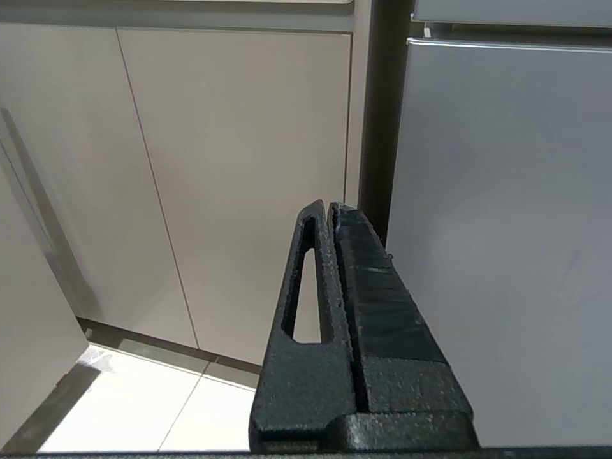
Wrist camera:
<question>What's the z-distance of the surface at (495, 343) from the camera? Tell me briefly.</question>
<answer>In camera coordinates, the surface at (495, 343) has a depth of 52.7 cm.</answer>
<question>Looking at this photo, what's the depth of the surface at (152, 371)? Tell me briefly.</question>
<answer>The range from the camera to the surface at (152, 371) is 99.9 cm.</answer>
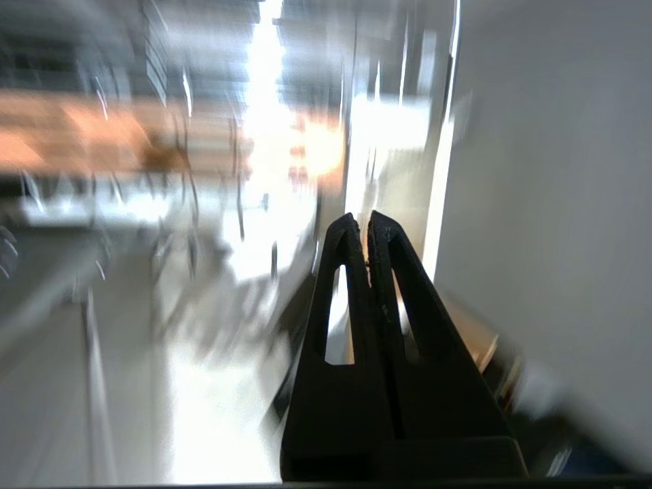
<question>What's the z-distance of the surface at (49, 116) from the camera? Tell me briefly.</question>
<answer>In camera coordinates, the surface at (49, 116) has a depth of 31.8 cm.</answer>
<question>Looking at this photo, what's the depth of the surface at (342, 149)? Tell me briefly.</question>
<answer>The range from the camera to the surface at (342, 149) is 35.7 cm.</answer>
